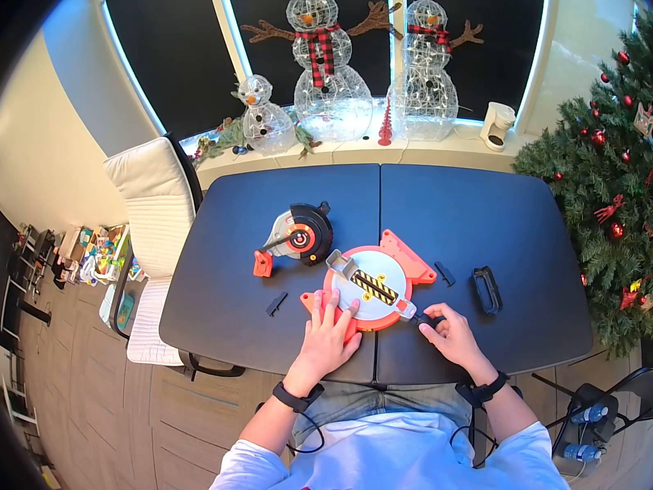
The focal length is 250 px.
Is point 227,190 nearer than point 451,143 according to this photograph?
Yes

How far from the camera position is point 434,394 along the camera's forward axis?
0.443 m

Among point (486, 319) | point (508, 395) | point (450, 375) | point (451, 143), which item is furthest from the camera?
point (451, 143)

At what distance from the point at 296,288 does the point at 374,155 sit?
100.8cm

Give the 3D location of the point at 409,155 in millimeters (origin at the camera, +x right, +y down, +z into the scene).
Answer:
(452, -498, 1276)

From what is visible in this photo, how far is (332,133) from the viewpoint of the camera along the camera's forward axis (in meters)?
1.276

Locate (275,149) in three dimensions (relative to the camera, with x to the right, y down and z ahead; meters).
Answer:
(-0.288, -0.525, 1.306)

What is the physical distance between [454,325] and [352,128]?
1.171 meters

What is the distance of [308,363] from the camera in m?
0.390

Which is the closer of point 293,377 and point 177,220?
point 293,377

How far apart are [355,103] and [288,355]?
1.160 m

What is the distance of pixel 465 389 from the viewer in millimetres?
367

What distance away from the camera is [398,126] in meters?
1.202

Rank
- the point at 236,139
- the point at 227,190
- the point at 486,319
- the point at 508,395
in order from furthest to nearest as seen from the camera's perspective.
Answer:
the point at 236,139, the point at 227,190, the point at 486,319, the point at 508,395

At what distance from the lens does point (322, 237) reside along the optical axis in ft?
1.791

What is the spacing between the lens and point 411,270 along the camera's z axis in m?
0.488

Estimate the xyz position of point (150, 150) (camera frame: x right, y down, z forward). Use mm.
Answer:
(-632, -331, 683)

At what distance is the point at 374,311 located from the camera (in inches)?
18.19

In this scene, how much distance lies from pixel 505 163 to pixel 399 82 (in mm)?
685

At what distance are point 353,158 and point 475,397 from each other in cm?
125.8

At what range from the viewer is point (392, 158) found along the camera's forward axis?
129.4 cm

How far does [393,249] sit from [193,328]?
0.522 m

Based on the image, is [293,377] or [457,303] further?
[457,303]
